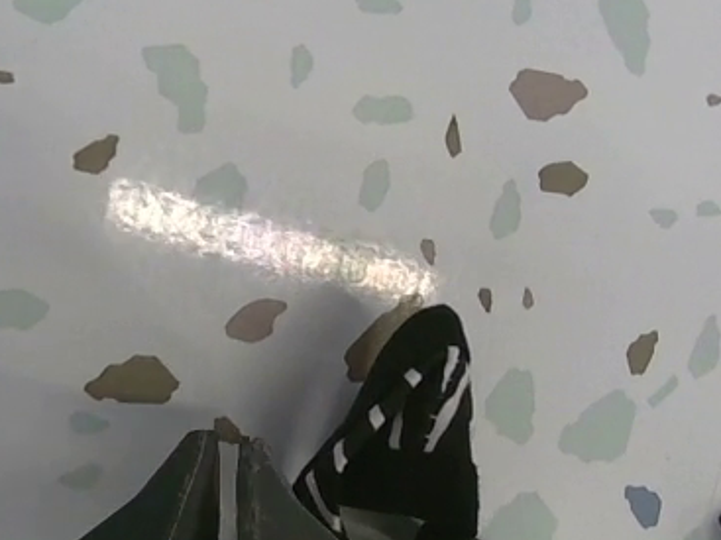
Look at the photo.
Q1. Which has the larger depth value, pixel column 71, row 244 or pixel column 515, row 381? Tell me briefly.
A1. pixel column 515, row 381

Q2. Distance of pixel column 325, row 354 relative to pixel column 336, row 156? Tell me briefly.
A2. 44 mm or so.

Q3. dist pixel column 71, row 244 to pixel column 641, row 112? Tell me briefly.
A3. About 142 mm.

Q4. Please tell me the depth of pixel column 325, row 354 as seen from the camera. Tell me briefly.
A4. About 174 mm from the camera.

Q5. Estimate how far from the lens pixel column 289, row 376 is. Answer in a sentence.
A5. That's 171 mm.

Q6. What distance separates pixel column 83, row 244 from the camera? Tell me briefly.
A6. Roughly 151 mm from the viewpoint.

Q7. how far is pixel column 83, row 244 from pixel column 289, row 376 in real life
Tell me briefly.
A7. About 53 mm, straight-line.

